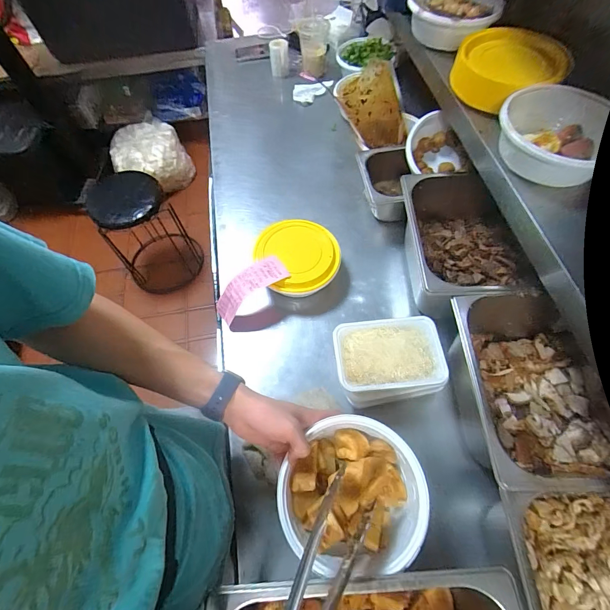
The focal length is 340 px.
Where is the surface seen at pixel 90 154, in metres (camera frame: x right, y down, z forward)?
(-1.054, -0.738, 1.658)

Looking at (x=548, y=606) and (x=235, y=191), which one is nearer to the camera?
(x=548, y=606)

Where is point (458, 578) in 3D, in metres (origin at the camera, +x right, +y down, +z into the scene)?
(0.159, 0.283, 0.349)

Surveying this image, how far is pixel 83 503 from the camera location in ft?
0.768

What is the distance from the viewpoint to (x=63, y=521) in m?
0.219

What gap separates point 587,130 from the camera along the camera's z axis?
0.515 meters

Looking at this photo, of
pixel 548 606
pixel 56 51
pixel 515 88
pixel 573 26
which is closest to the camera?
pixel 548 606

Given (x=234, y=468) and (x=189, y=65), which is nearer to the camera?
(x=234, y=468)

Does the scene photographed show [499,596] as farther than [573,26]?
No

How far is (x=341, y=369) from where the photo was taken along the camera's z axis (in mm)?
532

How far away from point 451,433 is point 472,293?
23.6cm

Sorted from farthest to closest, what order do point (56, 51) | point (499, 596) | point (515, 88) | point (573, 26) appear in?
1. point (56, 51)
2. point (573, 26)
3. point (515, 88)
4. point (499, 596)

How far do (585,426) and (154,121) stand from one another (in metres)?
2.066

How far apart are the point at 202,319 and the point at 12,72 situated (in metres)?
1.279

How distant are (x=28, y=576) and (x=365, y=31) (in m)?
1.383

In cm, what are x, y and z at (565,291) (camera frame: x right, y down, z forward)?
(37.6, -2.0, 48.7)

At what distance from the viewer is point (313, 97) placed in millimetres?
1007

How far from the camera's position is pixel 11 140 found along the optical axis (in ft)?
5.048

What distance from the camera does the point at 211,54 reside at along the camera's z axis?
119.1cm

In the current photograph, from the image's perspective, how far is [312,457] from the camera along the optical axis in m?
0.419

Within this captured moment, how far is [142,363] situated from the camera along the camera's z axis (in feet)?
1.225

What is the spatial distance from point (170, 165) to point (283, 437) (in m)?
1.794

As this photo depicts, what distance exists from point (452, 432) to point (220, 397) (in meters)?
0.396
